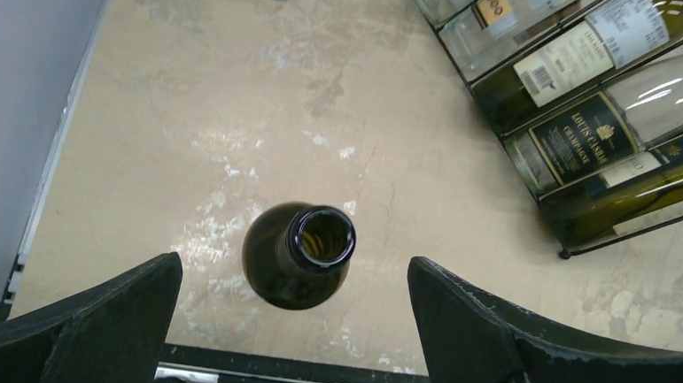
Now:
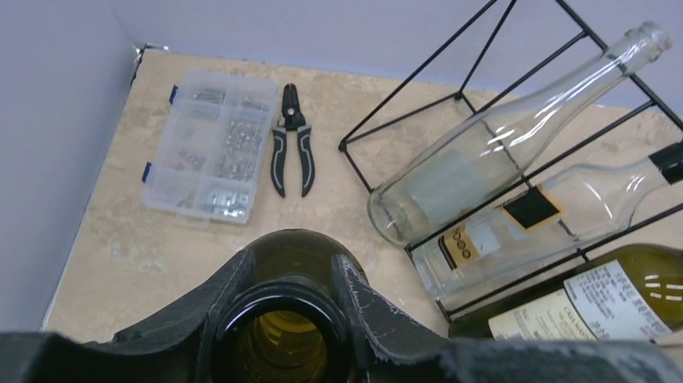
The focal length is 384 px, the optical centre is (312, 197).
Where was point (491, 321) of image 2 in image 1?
[516, 65]
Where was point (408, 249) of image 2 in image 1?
[437, 30]
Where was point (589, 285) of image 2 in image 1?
[609, 9]
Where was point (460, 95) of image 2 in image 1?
out of view
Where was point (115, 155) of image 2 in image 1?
out of view
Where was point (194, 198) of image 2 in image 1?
out of view
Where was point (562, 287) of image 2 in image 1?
[584, 18]
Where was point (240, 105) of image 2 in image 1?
out of view
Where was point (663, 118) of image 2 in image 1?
out of view
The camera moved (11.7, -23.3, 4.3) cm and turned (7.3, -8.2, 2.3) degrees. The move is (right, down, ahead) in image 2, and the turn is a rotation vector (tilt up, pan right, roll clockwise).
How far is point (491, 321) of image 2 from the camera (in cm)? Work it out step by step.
Same point in image 1: (516, 65)
Lens distortion: small
Without the rotation = (516, 65) rotated by (-7.3, 8.2, -2.3) degrees = (578, 99)
Disparity in y = 99 - 321 = -222 px
Pixels from centre = 99 - 197 = -98 px
Depth = (focal length * move down - pixels from centre * move ahead) / disparity = (384 * (-23.3) - (-98) * 4.3) / (-222) = (-8947.2 - (-421.4)) / (-222) = -8525.8 / (-222) = 38.4 cm
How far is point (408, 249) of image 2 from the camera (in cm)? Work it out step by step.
Same point in image 1: (437, 30)
Lens distortion: small
Without the rotation = (437, 30) rotated by (-7.3, 8.2, -2.3) degrees = (487, 72)
Disparity in y = 72 - 249 = -177 px
Pixels from centre = 72 - 197 = -125 px
Depth = (focal length * move down - pixels from centre * move ahead) / disparity = (384 * (-23.3) - (-125) * 4.3) / (-177) = (-8947.2 - (-537.5)) / (-177) = -8409.7 / (-177) = 47.5 cm
